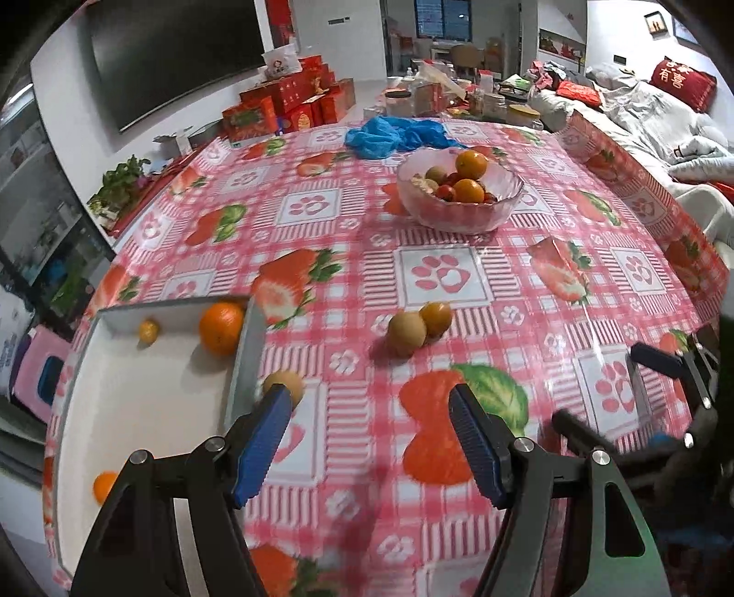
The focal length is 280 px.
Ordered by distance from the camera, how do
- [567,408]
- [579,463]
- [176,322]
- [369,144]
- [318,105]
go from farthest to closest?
[318,105] → [369,144] → [176,322] → [567,408] → [579,463]

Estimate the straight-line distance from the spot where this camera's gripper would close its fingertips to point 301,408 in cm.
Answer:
6.9

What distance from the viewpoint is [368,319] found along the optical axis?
0.21 m

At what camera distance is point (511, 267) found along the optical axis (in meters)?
0.23

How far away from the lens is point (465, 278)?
8.91 inches

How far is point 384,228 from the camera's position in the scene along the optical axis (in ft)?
0.89

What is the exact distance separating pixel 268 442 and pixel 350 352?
0.11 meters

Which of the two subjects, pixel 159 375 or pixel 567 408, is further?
pixel 159 375

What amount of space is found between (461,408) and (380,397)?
0.270 feet

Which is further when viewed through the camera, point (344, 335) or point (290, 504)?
point (344, 335)

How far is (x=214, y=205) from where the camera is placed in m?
0.35

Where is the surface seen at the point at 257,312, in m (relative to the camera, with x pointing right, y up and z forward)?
(-0.081, 0.001, 0.194)

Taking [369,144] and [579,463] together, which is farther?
[369,144]

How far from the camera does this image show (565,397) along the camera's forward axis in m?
0.16

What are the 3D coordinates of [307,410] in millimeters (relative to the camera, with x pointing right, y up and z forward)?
(-41, -63, 174)

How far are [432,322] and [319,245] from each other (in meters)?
0.14

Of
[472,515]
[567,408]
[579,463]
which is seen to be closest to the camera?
[579,463]

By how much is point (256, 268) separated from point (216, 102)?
2454 mm

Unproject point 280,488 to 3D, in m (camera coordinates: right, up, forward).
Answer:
(-0.055, -0.107, 0.144)

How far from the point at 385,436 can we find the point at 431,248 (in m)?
0.17

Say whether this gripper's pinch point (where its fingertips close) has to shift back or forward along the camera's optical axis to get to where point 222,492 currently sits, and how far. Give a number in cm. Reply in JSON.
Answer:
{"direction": "back", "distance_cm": 7.4}

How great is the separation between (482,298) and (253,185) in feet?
1.17

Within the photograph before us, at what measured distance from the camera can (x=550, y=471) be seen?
0.06m

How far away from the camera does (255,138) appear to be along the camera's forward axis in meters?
1.60

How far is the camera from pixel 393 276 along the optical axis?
0.768 feet

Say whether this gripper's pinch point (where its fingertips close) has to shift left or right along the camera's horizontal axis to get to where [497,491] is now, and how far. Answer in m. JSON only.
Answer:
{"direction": "right", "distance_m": 0.036}

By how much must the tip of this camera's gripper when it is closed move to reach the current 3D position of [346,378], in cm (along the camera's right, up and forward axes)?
(-1.5, -0.8, 5.5)
